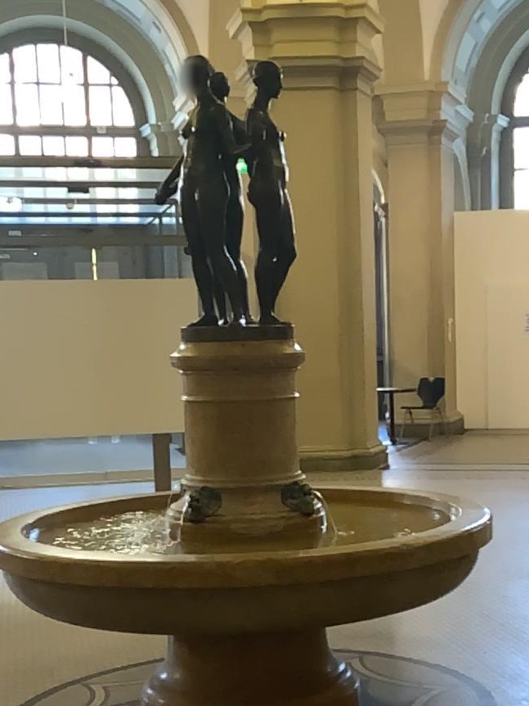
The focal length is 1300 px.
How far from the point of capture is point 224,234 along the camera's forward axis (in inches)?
197

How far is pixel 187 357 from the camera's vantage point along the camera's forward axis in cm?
498

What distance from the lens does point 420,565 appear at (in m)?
4.56

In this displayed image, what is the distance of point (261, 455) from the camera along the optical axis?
195 inches

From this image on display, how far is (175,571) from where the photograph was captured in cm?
441
